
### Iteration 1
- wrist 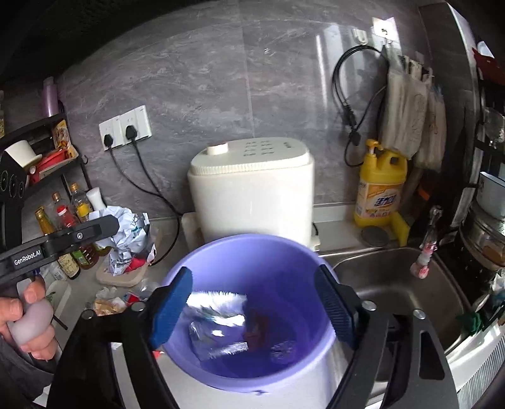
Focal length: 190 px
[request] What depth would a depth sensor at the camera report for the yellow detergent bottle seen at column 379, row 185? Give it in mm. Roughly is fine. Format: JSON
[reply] {"value_mm": 403}
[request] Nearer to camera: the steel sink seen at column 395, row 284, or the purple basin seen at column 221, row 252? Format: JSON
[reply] {"value": "purple basin"}
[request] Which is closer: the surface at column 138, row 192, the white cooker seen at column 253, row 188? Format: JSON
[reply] {"value": "white cooker seen at column 253, row 188"}

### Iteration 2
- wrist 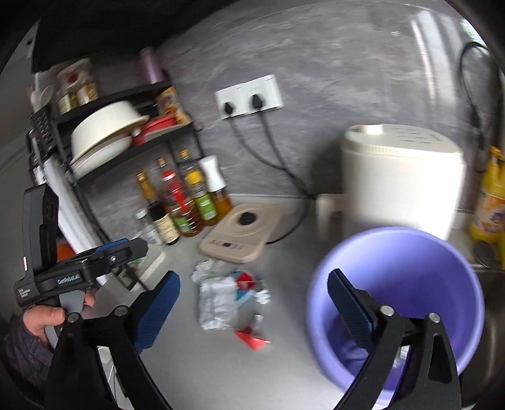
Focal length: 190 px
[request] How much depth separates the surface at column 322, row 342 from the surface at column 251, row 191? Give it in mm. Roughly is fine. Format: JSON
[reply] {"value_mm": 496}
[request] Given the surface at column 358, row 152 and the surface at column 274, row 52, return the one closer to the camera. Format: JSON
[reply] {"value": "surface at column 358, row 152"}
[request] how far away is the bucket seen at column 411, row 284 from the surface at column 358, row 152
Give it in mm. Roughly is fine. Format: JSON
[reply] {"value_mm": 194}
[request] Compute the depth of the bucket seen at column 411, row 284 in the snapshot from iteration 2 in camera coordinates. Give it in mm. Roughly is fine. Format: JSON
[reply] {"value_mm": 188}
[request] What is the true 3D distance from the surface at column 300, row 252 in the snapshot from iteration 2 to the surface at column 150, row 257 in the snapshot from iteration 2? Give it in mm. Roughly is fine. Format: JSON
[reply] {"value_mm": 427}
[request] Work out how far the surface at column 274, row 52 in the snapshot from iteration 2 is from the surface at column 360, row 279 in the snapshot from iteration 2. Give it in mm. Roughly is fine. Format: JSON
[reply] {"value_mm": 484}
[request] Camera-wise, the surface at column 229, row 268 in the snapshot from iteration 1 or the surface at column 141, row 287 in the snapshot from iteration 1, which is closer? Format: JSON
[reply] {"value": "surface at column 229, row 268 in the snapshot from iteration 1"}
